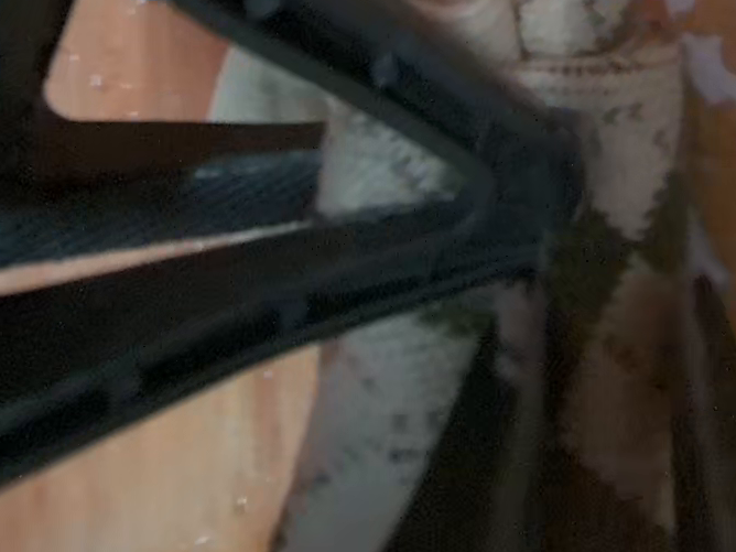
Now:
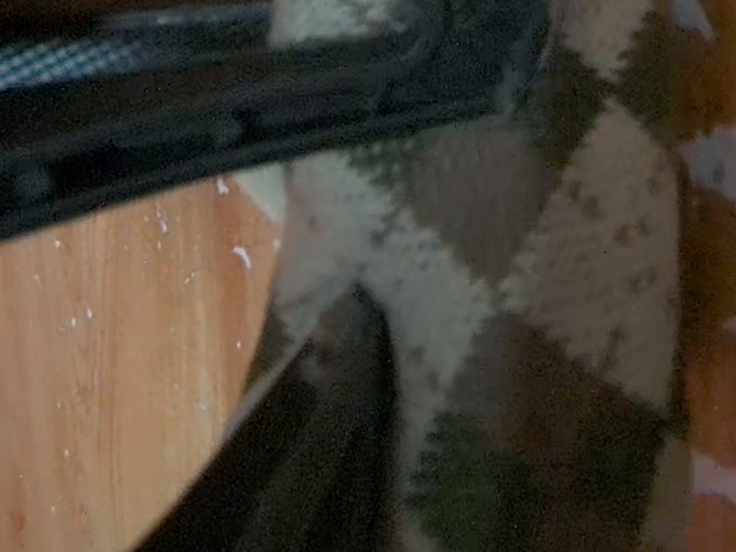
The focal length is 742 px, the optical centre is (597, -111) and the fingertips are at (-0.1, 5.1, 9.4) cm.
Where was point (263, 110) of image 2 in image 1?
[330, 288]
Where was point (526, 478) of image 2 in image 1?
out of view
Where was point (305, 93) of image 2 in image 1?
[369, 268]
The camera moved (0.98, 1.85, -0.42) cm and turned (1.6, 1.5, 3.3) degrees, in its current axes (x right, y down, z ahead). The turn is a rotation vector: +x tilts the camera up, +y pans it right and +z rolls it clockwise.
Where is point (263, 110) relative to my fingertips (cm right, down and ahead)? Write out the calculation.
In image 1: (330, 288)
Lens distortion: small
With the camera's turn undone = (330, 288) rotated by (-1.6, -1.5, -3.3) degrees = (328, 335)
Disparity in y = 335 − 110 = 225 px
Pixels from centre = 335 − (-111) = 446 px
Depth = (focal length × move down − pixels from centre × move ahead) / disparity = (742 × 1.85 − 446 × (-0.42)) / 225 = (1372.7 − (-187.32)) / 225 = 1560.02 / 225 = 6.9 cm
Right of the camera ≈ -3.1 cm
Down from the camera ≈ 1.9 cm
Offset = (right, down, depth) − fingertips = (-3.1, 1.9, 6.9) − (-0.1, 5.1, 9.4) = (-3.0, -3.2, -2.5) cm
Is that point where the fingertips would close? no
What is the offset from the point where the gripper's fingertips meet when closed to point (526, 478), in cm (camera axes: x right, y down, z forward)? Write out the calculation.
In image 1: out of view, so can't triangulate
Estimated depth ≈ 8.2 cm
Right of the camera ≈ -0.8 cm
Down from the camera ≈ 6.1 cm
Offset = (right, down, depth) − fingertips = (-0.8, 6.1, 8.2) − (-0.1, 5.1, 9.4) = (-0.7, 1.0, -1.2) cm
Is that point where the fingertips would close? yes
